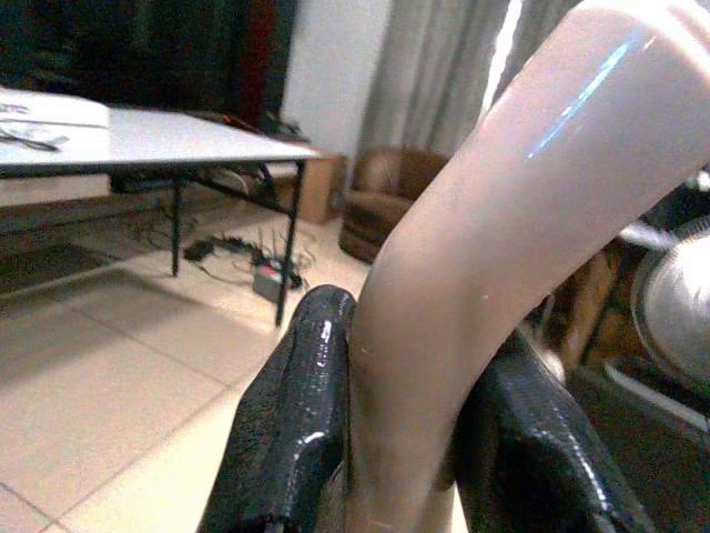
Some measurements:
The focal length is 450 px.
What's the distance to the spot at pixel 475,362 from the camera position? 6 centimeters
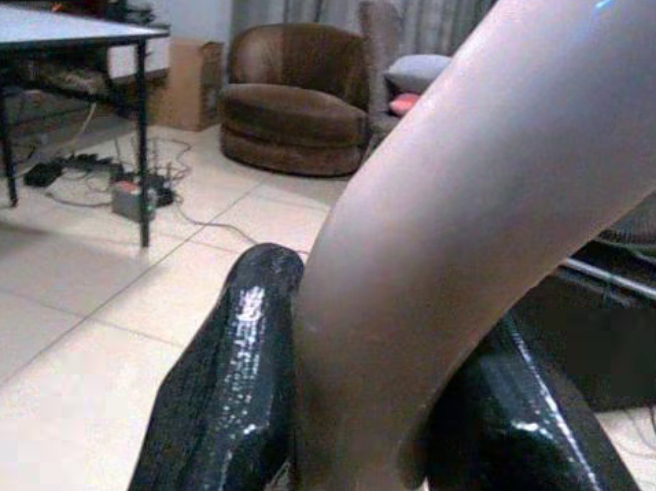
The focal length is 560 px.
What's the distance to the spot at pixel 651,296 from the camera position? 111 centimeters
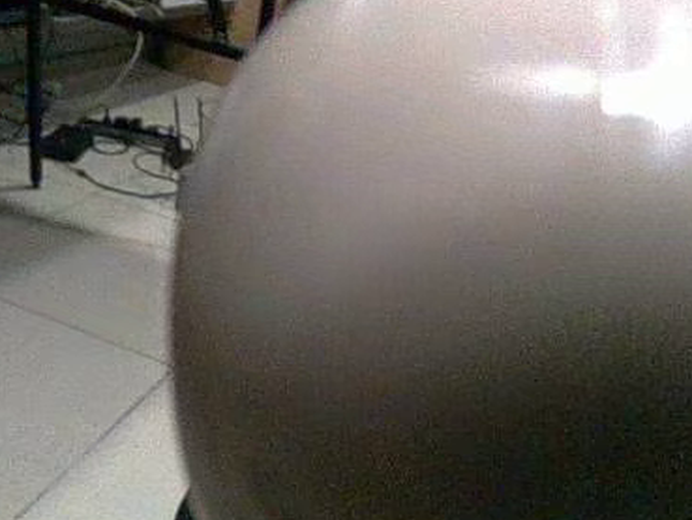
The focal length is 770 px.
What's the distance to the spot at pixel 257,385 from the camera position? 8 centimeters
